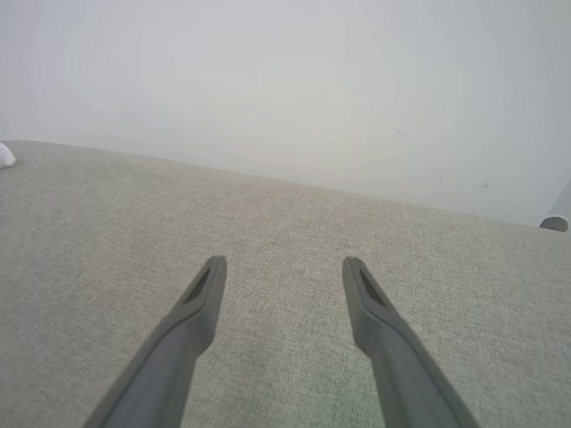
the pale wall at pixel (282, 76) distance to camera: 445 mm.
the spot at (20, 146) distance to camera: 412 mm.
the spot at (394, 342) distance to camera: 73 mm.
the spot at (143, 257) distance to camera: 212 mm.
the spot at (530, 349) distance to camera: 165 mm.
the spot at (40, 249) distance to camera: 215 mm.
